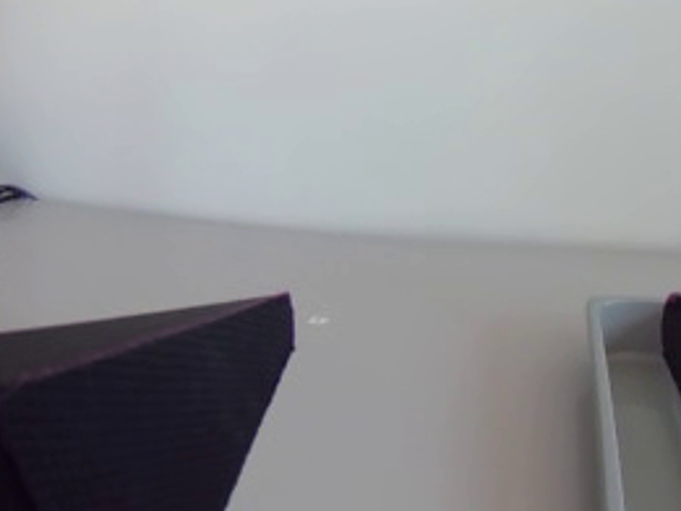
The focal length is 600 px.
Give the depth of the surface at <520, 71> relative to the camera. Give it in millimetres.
723mm.
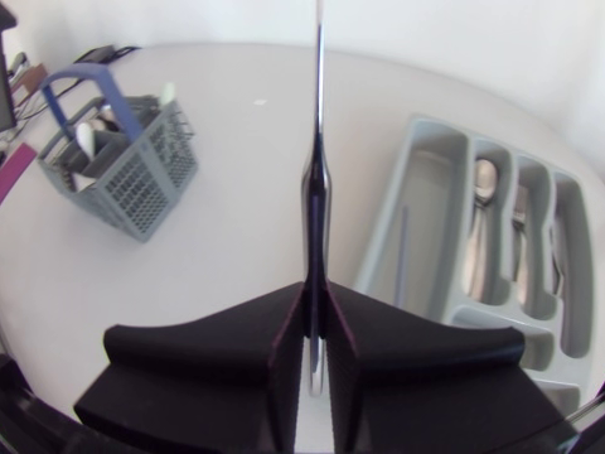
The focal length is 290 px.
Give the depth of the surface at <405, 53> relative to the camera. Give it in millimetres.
530mm.
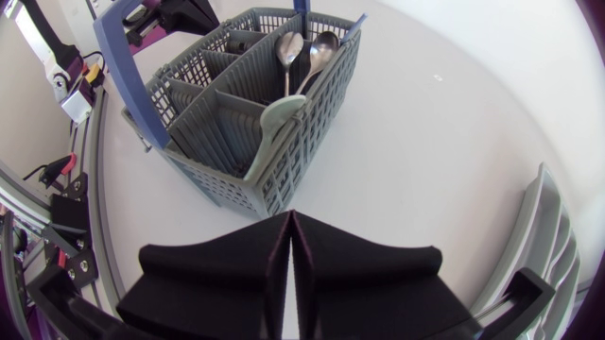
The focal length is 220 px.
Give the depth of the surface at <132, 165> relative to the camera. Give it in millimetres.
253mm.
